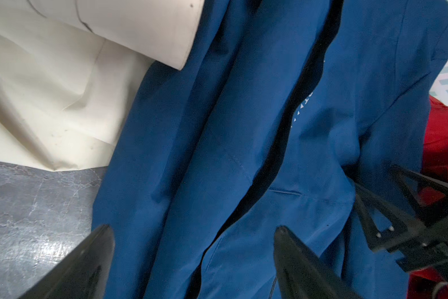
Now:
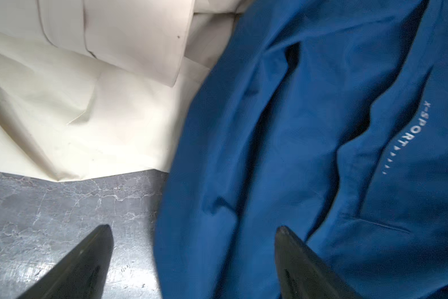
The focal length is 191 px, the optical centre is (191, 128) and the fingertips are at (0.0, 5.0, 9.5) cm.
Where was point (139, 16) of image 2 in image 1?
out of view
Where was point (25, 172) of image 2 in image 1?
[19, 161]
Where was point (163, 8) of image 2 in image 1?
out of view
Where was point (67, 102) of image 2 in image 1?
[62, 85]
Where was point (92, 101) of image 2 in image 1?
[90, 86]
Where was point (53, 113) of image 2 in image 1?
[46, 97]
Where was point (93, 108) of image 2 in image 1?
[91, 93]
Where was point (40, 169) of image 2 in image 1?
[34, 157]
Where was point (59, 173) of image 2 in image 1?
[55, 162]
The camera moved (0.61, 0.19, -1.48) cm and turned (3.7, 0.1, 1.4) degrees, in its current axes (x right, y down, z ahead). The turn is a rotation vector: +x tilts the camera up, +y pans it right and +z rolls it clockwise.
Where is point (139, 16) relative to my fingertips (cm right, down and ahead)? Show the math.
Match in image 1: out of view, so can't triangulate
Depth by eye ≈ 10.9 cm
Right of the camera ≈ -3.0 cm
Down from the camera ≈ -6.0 cm
From the fingertips = (right, down, depth) − fingertips = (-3.0, -6.0, 10.9) − (0.0, 5.0, 9.5) = (-3.0, -11.0, 1.4) cm
Between the fingers? no
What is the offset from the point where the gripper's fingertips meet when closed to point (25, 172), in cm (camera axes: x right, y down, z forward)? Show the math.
Match in image 1: (19, 161)
Lens distortion: small
Corrected for the turn = (19, 161) rotated by (-3.7, -0.1, -1.4) degrees = (17, 178)
Parallax in x = 17 − 25 = -8 px, too small to triangulate
Depth by eye ≈ 16.9 cm
Right of the camera ≈ -14.8 cm
Down from the camera ≈ 3.6 cm
From the fingertips = (right, down, depth) − fingertips = (-14.8, 3.6, 16.9) − (0.0, 5.0, 9.5) = (-14.8, -1.4, 7.4) cm
Between the fingers? no
